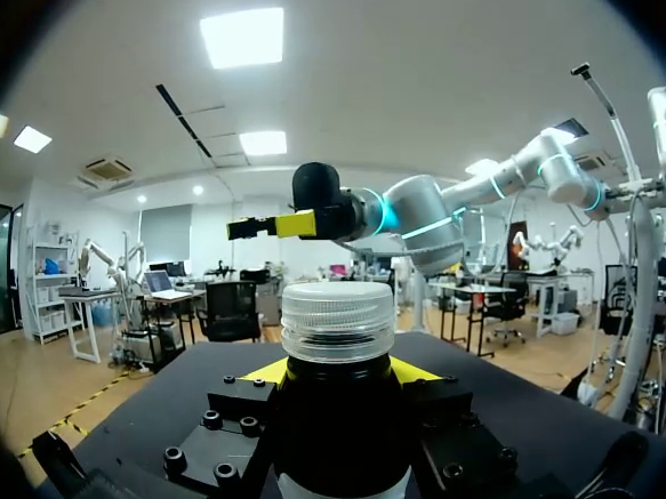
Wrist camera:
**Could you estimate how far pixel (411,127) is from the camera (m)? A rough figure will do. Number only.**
2.4

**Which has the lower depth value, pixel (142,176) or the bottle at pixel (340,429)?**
bottle at pixel (340,429)

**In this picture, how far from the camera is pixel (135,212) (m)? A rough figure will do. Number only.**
4.0

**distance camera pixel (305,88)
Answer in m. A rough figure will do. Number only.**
1.8

